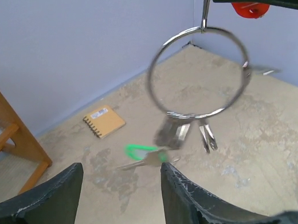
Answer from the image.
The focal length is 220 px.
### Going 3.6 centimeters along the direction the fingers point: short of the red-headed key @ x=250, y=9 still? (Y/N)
Y

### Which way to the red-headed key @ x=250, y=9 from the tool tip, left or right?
Should be right.

